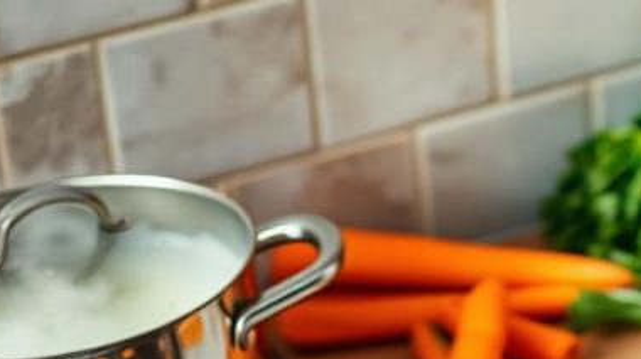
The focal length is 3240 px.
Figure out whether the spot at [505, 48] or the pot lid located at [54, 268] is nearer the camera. the pot lid located at [54, 268]
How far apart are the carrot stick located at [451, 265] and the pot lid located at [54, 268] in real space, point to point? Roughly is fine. about 34cm
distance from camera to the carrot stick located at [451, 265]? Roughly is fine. about 210cm
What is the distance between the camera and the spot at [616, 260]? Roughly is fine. about 213cm
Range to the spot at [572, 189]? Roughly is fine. about 217cm
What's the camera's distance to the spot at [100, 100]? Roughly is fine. about 200cm
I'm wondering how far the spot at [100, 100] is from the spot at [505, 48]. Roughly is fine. about 29cm
